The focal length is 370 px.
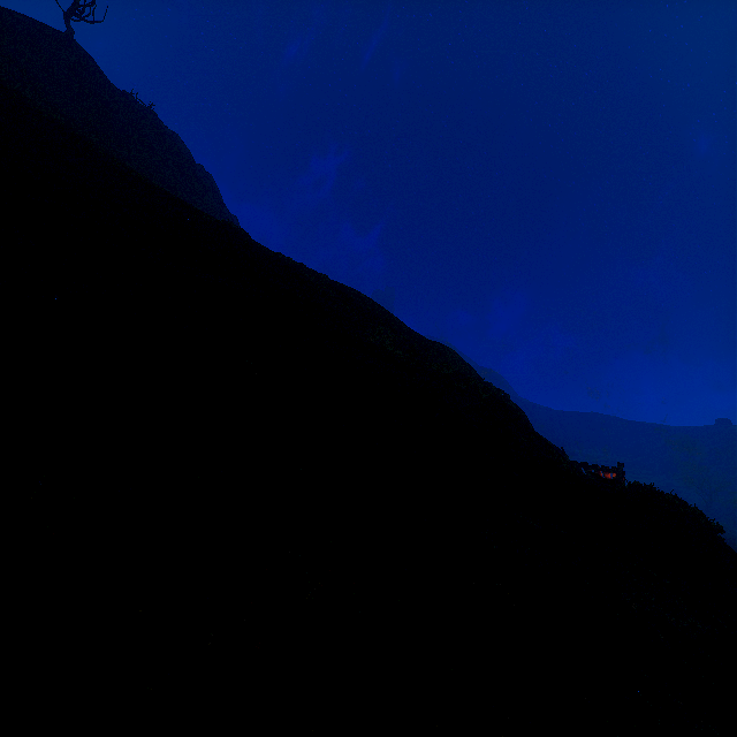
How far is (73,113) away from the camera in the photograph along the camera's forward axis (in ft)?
63.9

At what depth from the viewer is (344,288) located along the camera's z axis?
13.3 meters

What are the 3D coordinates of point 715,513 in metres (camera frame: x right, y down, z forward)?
(56.12, 23.36, 59.56)

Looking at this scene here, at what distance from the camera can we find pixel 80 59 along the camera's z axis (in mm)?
21594

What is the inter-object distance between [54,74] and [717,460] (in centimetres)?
11181

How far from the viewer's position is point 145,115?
2541 centimetres

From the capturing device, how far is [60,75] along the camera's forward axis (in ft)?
66.5

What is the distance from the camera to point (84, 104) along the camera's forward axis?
67.5 feet

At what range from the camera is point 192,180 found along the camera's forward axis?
91.3 ft

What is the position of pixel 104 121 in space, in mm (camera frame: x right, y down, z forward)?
(-14893, -13919, 20766)

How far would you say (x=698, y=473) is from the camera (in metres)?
76.3

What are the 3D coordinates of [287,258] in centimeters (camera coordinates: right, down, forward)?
(-281, -381, 1277)

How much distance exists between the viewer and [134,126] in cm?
2342

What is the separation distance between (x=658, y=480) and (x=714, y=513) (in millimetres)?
17847

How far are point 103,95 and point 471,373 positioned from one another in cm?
2674
